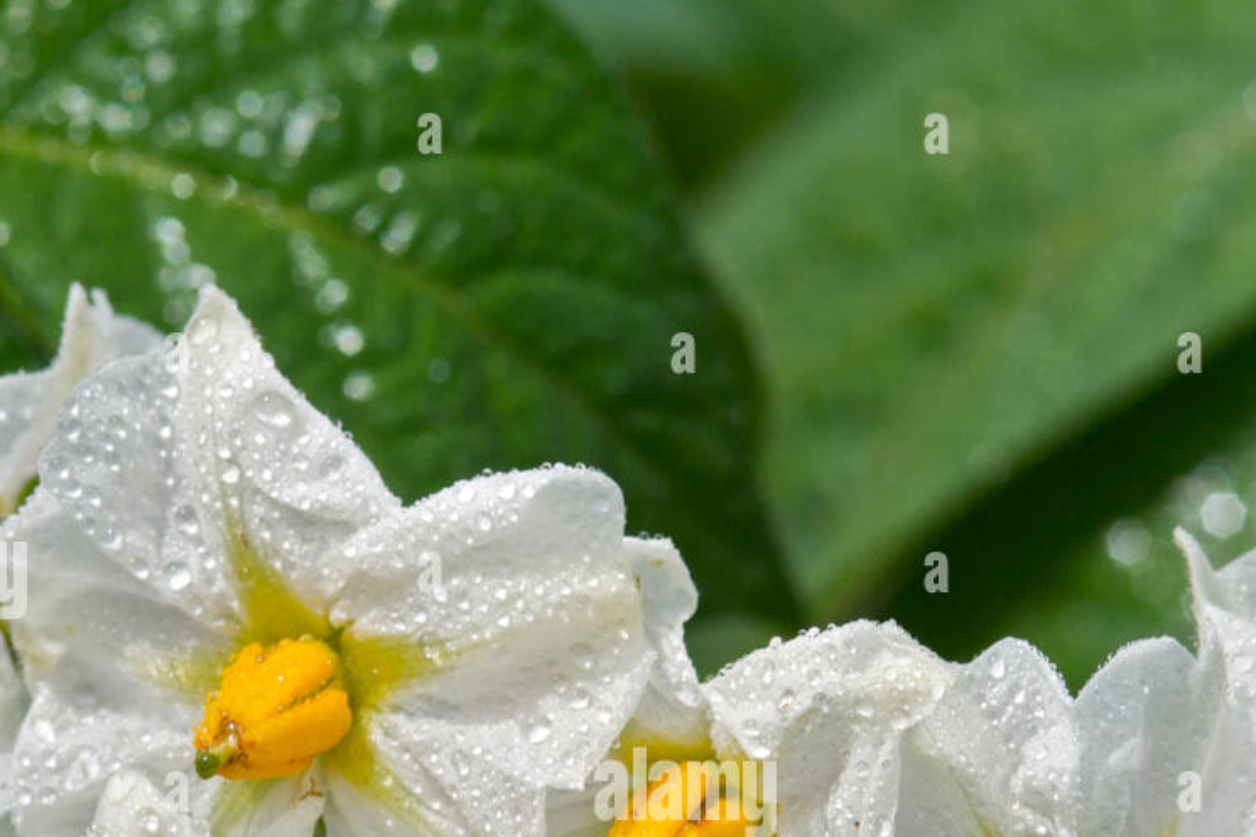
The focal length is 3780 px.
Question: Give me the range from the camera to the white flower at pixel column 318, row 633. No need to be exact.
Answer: approx. 17 cm

